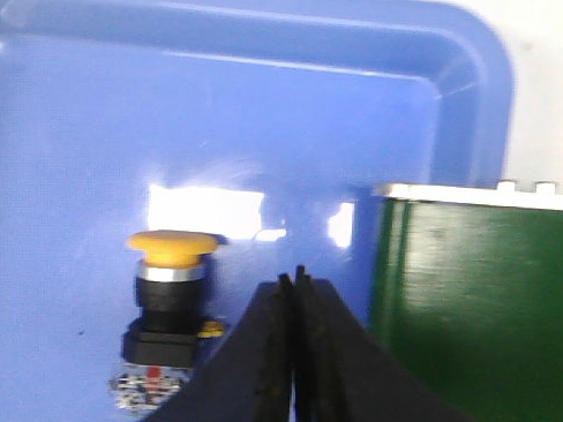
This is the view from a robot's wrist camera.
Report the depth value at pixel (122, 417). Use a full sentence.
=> Pixel (122, 417) is at a depth of 26.9 centimetres.
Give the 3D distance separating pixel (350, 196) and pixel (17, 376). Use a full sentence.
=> distance from pixel (350, 196) to pixel (17, 376) is roughly 17.4 centimetres
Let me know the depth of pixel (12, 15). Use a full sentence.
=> Pixel (12, 15) appears at a camera distance of 24.7 centimetres.
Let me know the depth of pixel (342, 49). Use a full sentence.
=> Judging by eye, pixel (342, 49) is 24.2 centimetres from the camera.
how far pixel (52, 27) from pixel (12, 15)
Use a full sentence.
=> Measured point to point, pixel (52, 27) and pixel (12, 15) are 1.6 centimetres apart.
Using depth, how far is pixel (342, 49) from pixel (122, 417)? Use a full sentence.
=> The estimated distance from pixel (122, 417) to pixel (342, 49) is 19.5 centimetres.
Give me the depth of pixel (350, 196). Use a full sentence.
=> Judging by eye, pixel (350, 196) is 25.7 centimetres from the camera.
